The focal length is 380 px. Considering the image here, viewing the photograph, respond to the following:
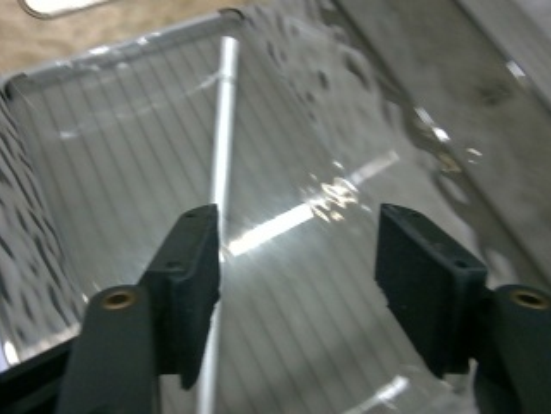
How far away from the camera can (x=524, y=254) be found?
0.128 m

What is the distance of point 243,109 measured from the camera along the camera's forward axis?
219 mm

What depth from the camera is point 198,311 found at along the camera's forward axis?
77 millimetres

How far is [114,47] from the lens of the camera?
22.3 centimetres

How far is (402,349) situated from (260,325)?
70 mm

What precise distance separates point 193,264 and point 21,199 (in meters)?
0.122

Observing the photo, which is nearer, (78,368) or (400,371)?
(78,368)

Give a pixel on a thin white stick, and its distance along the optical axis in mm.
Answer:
(224, 121), 210 mm

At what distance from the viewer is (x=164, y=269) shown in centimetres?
7.3

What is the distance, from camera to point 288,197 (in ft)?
0.666

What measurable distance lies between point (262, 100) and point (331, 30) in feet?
0.220

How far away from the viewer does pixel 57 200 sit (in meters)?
0.186

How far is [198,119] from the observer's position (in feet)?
0.699

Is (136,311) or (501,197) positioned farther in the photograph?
(501,197)

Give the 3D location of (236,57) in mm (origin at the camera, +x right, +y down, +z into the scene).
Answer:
(-24, -92, 230)

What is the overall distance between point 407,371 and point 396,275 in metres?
0.111

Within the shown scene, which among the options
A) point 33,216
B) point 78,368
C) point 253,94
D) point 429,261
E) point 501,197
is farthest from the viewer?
point 253,94

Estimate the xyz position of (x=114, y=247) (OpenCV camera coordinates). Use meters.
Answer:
(-0.079, 0.020, 0.181)
